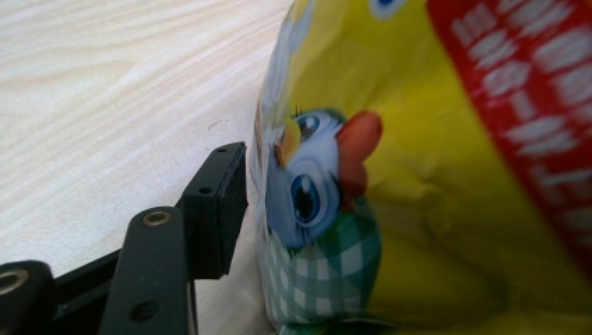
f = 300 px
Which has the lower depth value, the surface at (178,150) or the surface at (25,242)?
surface at (25,242)

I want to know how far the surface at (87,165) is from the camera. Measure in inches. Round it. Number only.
5

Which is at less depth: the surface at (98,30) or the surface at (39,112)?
surface at (39,112)

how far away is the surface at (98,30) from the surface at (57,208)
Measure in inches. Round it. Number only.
4

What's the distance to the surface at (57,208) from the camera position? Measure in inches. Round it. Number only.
5

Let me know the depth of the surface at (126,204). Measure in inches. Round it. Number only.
5

